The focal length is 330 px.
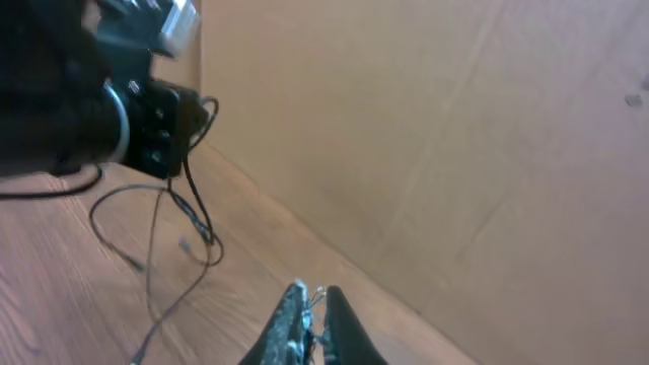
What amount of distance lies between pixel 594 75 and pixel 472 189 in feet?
0.702

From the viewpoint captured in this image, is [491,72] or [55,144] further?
[491,72]

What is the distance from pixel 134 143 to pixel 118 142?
16 mm

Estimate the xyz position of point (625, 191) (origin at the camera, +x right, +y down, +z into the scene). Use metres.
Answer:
(0.371, 0.013, 0.397)

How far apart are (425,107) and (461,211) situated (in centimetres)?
18.3

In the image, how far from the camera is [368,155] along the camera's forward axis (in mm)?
639

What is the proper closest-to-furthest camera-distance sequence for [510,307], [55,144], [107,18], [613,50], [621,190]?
[55,144] < [107,18] < [613,50] < [621,190] < [510,307]

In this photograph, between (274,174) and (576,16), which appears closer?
(576,16)

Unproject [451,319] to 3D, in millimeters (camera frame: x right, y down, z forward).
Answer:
(256, 273, 642)

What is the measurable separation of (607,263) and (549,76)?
0.858 feet

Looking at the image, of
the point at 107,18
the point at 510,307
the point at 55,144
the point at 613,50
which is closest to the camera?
the point at 55,144

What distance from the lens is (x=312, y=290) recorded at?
69.4 cm

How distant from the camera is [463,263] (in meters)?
0.582

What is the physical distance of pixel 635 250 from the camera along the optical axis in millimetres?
411

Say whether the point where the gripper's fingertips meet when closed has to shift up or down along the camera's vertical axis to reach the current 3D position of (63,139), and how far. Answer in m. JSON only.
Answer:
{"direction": "up", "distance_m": 0.056}

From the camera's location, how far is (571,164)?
42.5 cm

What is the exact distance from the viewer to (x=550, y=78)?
0.409 metres

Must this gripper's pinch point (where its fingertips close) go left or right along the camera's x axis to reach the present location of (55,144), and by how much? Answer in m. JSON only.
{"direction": "left", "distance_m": 0.135}

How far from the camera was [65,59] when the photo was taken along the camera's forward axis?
0.142 metres

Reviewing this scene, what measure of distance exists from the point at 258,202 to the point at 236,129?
8.41 inches

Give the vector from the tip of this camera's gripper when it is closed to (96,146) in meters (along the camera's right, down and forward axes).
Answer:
(-0.131, -0.055, 0.096)

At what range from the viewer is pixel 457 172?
1.744ft

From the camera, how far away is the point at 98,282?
2.038 ft

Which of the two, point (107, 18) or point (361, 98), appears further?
point (361, 98)

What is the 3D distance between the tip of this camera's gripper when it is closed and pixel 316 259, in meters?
0.684

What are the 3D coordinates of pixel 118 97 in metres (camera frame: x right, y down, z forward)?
(-0.130, -0.053, 0.209)

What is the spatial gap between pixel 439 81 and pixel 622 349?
1.512ft
